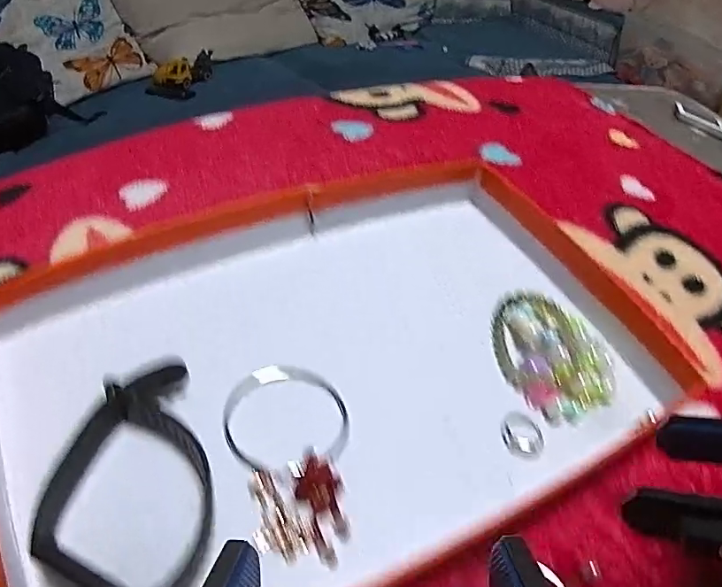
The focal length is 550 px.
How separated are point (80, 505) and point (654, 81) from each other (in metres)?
1.994

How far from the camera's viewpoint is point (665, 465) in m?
0.218

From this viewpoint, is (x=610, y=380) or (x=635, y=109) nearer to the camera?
(x=610, y=380)

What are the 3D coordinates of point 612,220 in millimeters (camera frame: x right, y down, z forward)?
(176, -58, 356)

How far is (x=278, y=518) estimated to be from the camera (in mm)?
183

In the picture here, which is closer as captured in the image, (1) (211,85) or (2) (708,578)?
(2) (708,578)

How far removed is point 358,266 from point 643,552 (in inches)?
7.75

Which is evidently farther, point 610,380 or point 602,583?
point 610,380

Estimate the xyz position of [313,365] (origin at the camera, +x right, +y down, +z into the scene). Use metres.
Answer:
(-0.021, 0.031, 0.237)

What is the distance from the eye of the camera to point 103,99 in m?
1.285

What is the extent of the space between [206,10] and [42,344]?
1.609 meters

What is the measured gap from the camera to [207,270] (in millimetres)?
276

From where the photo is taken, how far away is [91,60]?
4.282 feet

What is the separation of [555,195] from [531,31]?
1.985 m

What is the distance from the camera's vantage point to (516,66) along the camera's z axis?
1521 mm

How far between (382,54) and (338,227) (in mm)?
1487

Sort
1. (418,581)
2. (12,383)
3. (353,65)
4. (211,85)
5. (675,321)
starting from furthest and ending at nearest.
(353,65)
(211,85)
(675,321)
(12,383)
(418,581)

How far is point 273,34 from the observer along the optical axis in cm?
158.8

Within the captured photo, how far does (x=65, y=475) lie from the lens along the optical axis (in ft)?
0.555

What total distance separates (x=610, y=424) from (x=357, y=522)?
0.425 feet

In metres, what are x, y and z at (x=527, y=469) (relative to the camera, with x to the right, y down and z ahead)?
(0.069, 0.071, 0.208)

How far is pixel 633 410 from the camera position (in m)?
0.238

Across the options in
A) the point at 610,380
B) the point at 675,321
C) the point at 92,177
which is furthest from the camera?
the point at 92,177
